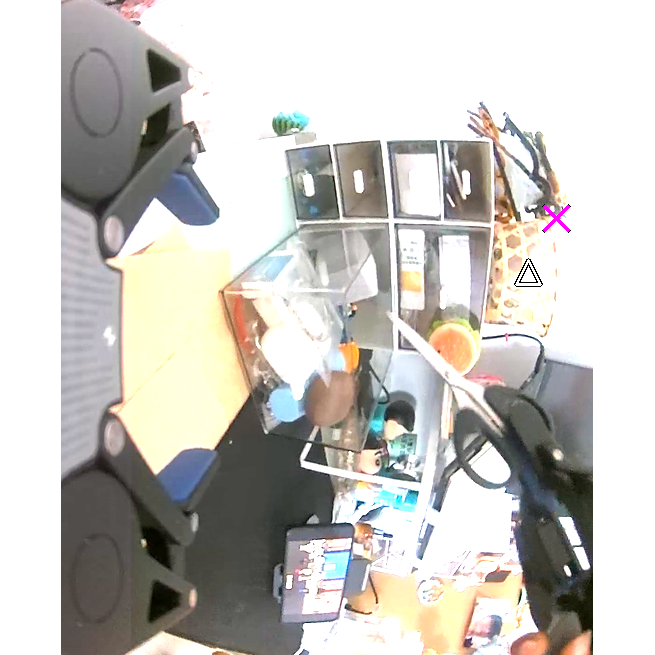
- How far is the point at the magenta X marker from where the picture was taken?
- 0.28 m
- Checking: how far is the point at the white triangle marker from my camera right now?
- 0.26 m
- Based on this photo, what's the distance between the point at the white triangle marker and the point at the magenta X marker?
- 0.09 m
